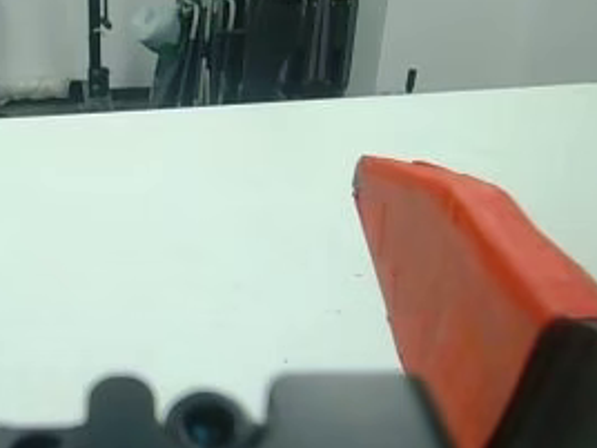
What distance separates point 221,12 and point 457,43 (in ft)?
3.558

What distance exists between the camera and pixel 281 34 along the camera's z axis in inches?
95.10

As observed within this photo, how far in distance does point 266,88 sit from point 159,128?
1.936 metres

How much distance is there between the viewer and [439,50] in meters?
3.358

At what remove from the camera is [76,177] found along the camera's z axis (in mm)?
479

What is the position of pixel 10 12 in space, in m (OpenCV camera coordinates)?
(-1.405, -1.065, 3.115)

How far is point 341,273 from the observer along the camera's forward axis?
0.386 meters

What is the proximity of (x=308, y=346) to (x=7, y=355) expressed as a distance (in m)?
0.133

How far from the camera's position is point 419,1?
3252 millimetres

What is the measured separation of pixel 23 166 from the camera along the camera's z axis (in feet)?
1.607

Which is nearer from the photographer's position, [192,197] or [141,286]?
[141,286]

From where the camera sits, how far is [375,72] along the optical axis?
3.326m

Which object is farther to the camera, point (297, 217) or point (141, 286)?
point (297, 217)

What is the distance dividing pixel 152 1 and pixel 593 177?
314.2 centimetres

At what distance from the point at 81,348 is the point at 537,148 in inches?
19.31

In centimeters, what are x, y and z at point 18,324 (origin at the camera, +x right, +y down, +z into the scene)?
(-12.6, 4.7, 29.0)

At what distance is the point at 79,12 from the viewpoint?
3.235 metres

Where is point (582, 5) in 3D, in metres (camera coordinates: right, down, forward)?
(1.223, -0.973, 3.413)

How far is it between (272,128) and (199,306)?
346 millimetres

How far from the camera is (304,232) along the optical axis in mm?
430
